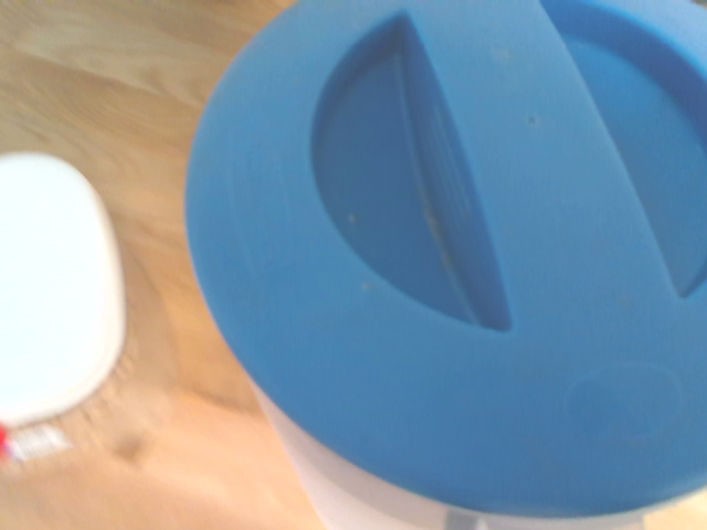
(1) What's the straight distance from the point at (45, 266) over to the point at (257, 443)?
A) 0.091 m
B) 0.174 m
Solution: B
(2) Which one is farther, camera-wise: the point at (45, 266) or the point at (228, 469)?
A) the point at (228, 469)
B) the point at (45, 266)
Solution: A
(3) Work out how far the point at (257, 443) is from the camera's viewpoint.
A) 0.880 m
B) 0.405 m
Solution: B
(4) does the point at (80, 483) sit closer to the lens than the point at (125, 230) does
A) Yes
B) No
Solution: A
